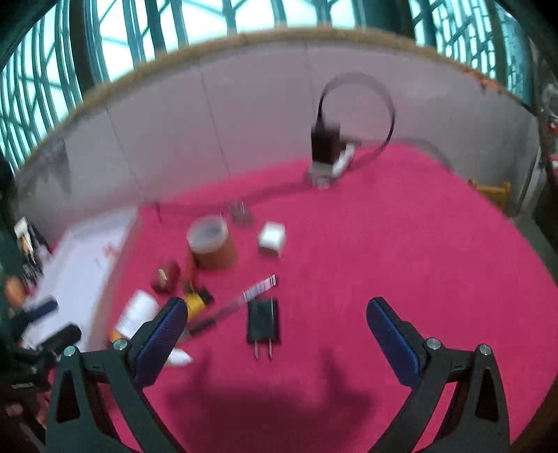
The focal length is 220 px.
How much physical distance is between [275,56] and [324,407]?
0.492 meters

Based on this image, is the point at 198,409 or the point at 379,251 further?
the point at 379,251

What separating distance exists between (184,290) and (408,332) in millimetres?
231

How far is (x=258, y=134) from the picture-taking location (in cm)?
38.4

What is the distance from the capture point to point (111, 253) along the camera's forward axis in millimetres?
318

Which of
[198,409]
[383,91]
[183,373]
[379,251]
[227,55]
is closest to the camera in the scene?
[198,409]

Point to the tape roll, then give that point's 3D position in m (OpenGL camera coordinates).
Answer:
(211, 244), at (-0.073, -0.010, -0.233)

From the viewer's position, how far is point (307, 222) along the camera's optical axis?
30.3 cm

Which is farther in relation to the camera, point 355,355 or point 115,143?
point 115,143

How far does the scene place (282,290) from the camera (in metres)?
0.232

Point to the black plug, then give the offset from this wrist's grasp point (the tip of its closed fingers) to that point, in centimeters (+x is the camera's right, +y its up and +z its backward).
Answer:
(263, 321), offset (-1.3, -4.2, -5.8)

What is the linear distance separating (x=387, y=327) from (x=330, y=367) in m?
0.111

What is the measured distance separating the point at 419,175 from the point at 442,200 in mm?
83

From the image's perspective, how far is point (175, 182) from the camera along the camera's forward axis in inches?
15.98

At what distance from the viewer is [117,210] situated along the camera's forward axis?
401 millimetres

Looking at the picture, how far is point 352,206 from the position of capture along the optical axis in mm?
312

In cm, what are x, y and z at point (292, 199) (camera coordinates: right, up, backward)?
(2.5, 5.8, -34.5)

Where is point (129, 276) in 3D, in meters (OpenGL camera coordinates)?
(-0.233, -0.065, -0.278)

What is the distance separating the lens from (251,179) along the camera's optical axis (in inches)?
16.30
